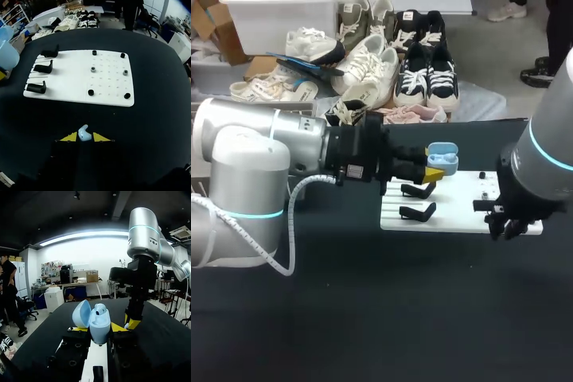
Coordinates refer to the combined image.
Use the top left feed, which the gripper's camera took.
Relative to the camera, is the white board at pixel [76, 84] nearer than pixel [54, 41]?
yes
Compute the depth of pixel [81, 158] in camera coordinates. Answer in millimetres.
152 mm
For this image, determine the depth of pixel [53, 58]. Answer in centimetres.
22.7 cm
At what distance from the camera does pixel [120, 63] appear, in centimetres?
21.9 cm
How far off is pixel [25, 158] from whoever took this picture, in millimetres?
135 mm
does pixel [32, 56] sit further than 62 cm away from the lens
no
